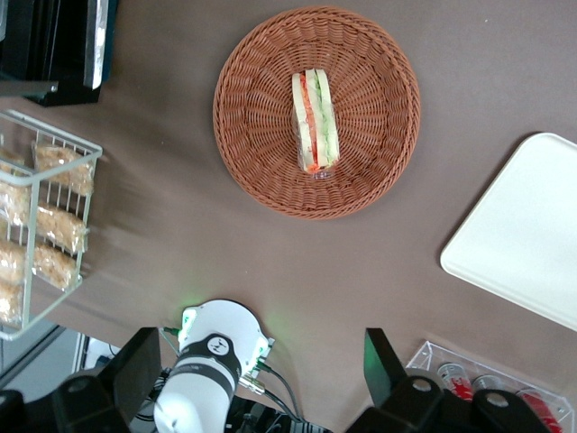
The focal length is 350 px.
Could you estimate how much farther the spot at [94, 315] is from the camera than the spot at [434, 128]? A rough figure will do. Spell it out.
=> Twenty-five centimetres
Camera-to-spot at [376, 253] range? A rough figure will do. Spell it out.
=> Sixty-three centimetres
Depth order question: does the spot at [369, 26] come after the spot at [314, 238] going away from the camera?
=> No
